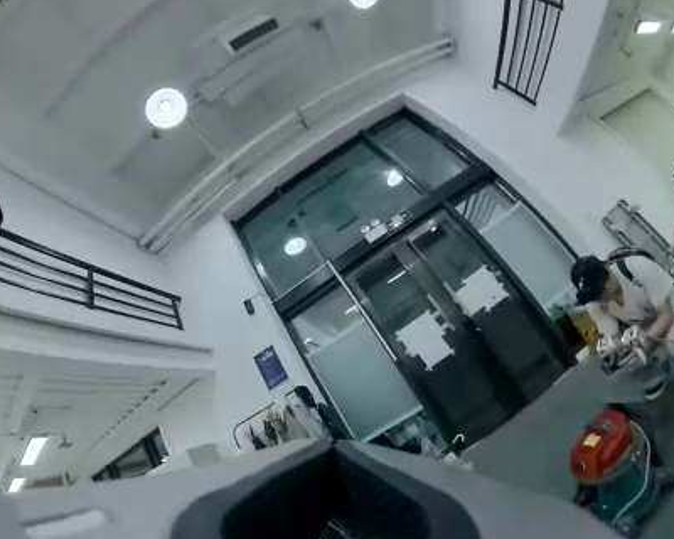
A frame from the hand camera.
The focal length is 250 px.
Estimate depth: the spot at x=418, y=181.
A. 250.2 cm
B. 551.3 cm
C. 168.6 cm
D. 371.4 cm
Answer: D
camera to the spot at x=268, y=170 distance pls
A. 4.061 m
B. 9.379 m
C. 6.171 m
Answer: A
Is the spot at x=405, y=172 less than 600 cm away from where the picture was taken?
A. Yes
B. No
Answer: A
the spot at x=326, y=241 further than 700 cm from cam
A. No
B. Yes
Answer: A
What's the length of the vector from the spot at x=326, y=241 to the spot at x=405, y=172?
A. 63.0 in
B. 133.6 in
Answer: A
